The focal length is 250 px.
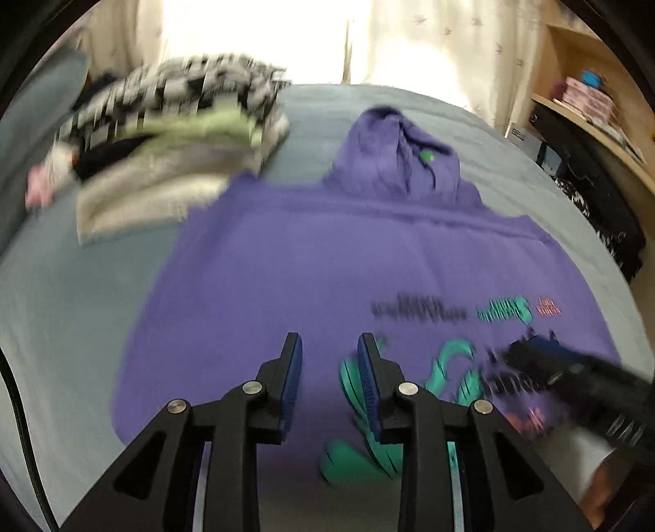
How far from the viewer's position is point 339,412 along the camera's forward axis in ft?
0.404

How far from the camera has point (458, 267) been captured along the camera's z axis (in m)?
0.203

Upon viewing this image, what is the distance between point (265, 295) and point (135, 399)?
11.7 cm

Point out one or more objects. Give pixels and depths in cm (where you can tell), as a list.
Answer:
- black-and-white patterned garment (179,87): 18.5 cm
- blue-grey blanket (62,307)

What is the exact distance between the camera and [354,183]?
0.954 ft

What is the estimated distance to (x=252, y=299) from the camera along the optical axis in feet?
0.553

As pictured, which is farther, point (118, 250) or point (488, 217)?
point (488, 217)

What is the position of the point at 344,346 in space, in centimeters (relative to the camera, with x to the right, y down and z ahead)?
(1.1, 4.2, 15.0)

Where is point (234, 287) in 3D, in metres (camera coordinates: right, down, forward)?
(-0.066, 0.008, 0.174)

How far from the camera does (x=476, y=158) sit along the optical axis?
17.48 inches

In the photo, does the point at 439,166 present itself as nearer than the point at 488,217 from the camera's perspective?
No

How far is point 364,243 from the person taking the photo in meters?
0.214

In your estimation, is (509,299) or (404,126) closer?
(509,299)

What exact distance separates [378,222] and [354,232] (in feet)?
0.105

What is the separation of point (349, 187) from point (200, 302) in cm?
21.1

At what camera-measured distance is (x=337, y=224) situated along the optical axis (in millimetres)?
230

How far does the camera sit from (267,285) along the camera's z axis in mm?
178

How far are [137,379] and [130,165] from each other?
0.820ft
